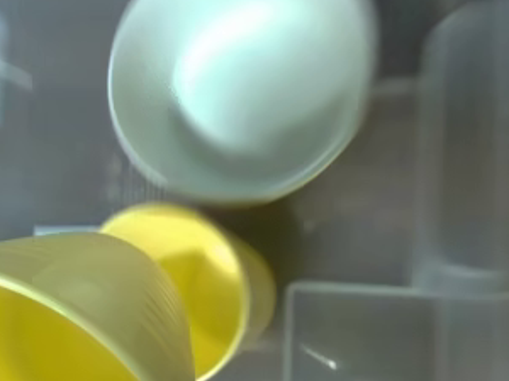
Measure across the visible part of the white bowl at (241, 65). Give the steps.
Real span ≈ 11.9 cm
Opposite edges: (109, 75), (372, 75)
Apparent span = 372 - 109 = 263 px
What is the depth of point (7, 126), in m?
0.37
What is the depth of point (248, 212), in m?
0.30
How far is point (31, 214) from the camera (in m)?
0.36
